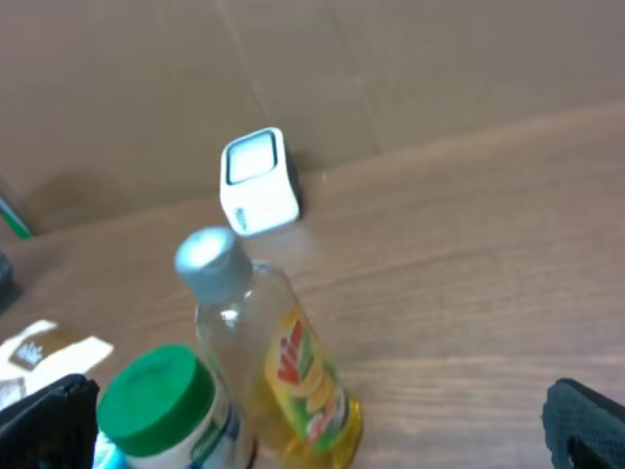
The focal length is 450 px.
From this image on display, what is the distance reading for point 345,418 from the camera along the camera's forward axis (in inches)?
10.61

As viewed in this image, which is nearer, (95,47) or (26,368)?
(26,368)

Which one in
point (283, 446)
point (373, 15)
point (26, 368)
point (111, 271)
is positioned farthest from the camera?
point (111, 271)

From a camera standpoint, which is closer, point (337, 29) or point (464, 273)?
point (464, 273)

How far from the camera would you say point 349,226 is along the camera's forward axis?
499mm

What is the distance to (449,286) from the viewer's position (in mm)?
360

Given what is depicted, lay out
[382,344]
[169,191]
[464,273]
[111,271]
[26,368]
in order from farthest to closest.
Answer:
[169,191]
[111,271]
[26,368]
[464,273]
[382,344]

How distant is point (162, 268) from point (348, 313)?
31.5 centimetres

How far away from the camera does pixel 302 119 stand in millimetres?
643

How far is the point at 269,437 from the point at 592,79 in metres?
0.522

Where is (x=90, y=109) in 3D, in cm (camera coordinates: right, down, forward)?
(-36.6, -20.6, 75.1)

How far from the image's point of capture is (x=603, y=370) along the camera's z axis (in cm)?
25.2

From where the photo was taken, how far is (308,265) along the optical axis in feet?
1.531

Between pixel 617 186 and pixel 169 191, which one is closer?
pixel 617 186

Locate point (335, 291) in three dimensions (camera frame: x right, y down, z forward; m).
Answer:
(0.022, 0.053, 0.411)

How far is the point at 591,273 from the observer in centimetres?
31.2

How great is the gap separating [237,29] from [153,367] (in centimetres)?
47.3

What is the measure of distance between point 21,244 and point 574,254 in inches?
39.96

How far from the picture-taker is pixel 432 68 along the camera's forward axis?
1.805 feet

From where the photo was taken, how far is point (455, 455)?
0.246 m

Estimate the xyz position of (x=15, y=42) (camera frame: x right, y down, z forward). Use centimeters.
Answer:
(-46.6, -30.3, 71.7)

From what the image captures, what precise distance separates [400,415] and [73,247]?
2.356ft

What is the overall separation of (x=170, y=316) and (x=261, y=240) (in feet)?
0.450
